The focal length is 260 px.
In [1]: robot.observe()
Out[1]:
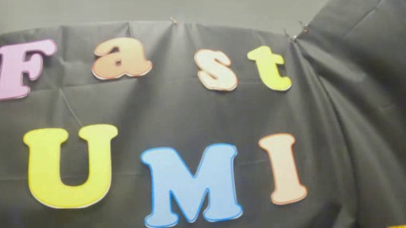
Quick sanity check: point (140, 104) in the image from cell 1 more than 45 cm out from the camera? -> yes
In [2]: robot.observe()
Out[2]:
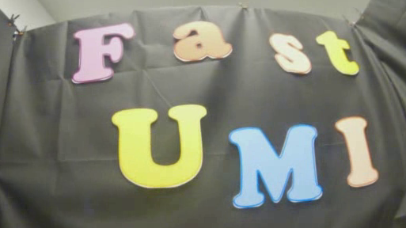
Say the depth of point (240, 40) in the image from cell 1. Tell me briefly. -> 143.1 cm, roughly.
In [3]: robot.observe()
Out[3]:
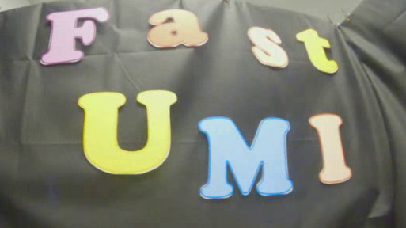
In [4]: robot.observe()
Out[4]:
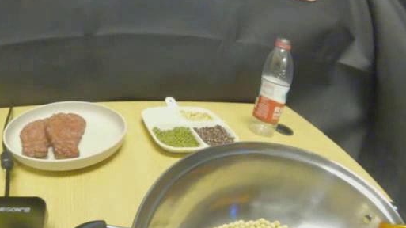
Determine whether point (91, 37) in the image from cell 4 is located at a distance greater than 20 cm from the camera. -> yes
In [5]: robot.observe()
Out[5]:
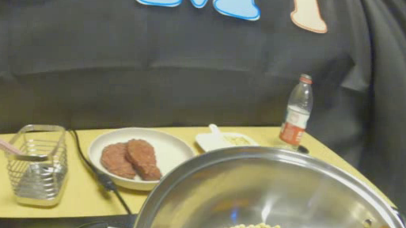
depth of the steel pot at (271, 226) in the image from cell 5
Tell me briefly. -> Approximately 26.0 cm.
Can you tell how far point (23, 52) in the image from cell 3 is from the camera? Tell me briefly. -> Around 92.1 cm.
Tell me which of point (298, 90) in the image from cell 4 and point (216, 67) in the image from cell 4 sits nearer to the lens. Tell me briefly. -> I'd say point (216, 67) in the image from cell 4.
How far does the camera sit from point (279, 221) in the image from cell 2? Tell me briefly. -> Roughly 90.2 cm.
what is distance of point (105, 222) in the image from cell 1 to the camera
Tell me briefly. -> About 77.5 cm.
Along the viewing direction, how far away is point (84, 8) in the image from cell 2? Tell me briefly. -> Looks like 252.3 cm.
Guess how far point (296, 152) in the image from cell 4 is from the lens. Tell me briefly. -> 28.2 cm or so.
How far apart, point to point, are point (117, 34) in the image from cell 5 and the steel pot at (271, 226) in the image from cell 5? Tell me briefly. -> I'd say 55.3 cm.
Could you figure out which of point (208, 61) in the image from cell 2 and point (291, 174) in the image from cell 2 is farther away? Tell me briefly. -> Point (208, 61) in the image from cell 2, it's more distant.
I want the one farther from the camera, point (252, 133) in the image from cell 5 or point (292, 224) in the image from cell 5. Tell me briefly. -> Point (252, 133) in the image from cell 5 lies farther out.
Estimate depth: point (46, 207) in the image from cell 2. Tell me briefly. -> About 75.4 cm.
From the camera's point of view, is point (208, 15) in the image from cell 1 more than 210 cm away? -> yes
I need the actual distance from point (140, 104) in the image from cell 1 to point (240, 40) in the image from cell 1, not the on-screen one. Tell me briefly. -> I get 77.9 cm.
